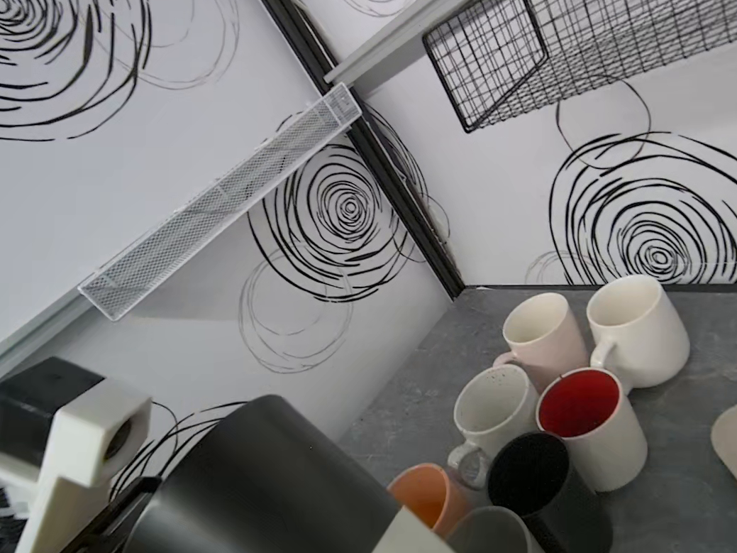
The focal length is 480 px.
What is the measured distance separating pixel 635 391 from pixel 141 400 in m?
0.471

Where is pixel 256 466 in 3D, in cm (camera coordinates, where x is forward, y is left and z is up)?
(16.8, 3.7, -6.2)

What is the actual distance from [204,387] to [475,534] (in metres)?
0.525

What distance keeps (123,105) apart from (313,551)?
0.711m

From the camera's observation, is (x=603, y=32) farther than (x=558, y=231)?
No

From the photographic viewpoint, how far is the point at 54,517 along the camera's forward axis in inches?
8.29

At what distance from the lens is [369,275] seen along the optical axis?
901 millimetres

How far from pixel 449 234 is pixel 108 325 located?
57.4cm

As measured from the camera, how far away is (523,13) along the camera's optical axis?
501 millimetres

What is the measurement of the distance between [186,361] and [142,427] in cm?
55.8

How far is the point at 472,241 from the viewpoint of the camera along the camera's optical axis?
2.926 ft

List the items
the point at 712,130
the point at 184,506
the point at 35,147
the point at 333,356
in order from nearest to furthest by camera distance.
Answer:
the point at 184,506 → the point at 712,130 → the point at 35,147 → the point at 333,356

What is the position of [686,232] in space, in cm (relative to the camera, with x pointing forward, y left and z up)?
(54.9, -40.4, 5.3)

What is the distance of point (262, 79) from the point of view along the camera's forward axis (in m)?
0.819

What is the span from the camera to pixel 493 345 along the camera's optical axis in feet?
2.342

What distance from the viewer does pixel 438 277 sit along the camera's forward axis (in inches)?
38.34

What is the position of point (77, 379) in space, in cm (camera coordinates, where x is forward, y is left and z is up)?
(21.6, 11.7, -4.1)

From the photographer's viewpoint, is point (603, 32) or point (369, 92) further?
point (369, 92)

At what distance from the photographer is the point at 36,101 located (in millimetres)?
683

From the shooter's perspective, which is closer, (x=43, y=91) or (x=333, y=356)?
(x=43, y=91)

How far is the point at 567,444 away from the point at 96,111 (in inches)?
27.53

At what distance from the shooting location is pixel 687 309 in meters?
0.517

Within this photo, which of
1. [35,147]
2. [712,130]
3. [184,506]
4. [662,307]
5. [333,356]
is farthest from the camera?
[333,356]
